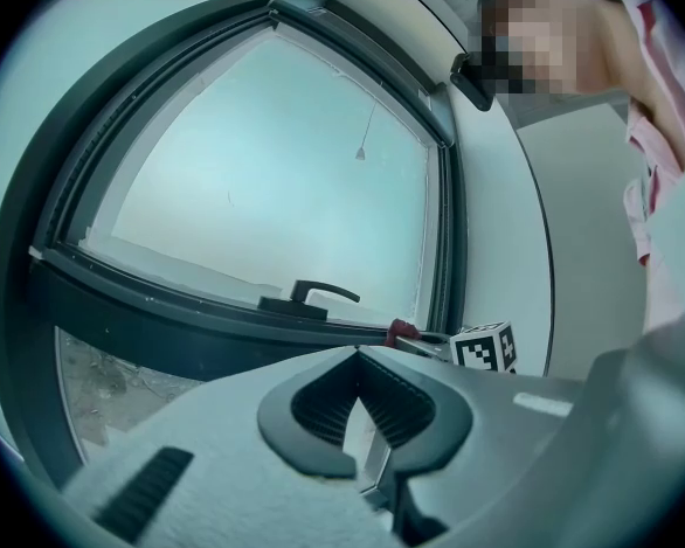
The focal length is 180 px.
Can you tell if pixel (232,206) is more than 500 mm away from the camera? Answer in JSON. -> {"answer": false}
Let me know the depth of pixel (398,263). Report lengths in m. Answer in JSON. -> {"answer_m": 0.478}
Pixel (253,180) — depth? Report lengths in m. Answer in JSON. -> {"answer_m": 0.276}
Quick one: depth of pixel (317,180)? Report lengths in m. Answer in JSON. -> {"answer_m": 0.344}
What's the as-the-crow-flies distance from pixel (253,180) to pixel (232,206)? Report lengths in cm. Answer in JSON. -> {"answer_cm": 6.2}
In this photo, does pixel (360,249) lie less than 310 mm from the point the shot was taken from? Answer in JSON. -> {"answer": false}
